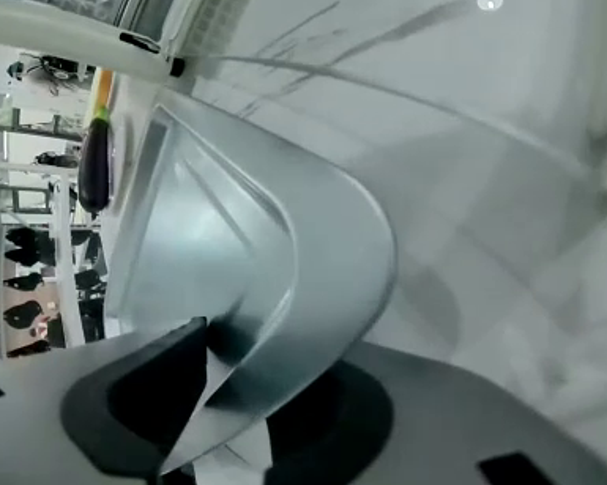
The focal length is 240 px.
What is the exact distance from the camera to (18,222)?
915 mm

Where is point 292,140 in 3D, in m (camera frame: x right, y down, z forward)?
(-0.004, -0.046, 0.103)

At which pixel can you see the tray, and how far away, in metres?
(243, 238), 0.123 metres

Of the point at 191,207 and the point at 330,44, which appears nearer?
the point at 330,44

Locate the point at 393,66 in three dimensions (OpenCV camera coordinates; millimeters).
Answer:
(38, -63, 77)

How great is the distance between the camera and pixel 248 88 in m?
0.11

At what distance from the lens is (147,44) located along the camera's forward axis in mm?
100

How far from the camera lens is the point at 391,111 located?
0.265 ft

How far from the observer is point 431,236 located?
0.08 m

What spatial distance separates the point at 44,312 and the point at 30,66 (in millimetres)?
3550

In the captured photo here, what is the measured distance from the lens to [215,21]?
0.403 feet

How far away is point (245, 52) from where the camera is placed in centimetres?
11.3

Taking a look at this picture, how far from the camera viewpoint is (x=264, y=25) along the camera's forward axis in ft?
0.34

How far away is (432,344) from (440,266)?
0.087 feet

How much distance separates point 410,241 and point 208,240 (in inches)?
4.09

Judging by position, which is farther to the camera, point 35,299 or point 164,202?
point 35,299

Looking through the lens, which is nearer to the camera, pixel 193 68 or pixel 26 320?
pixel 193 68
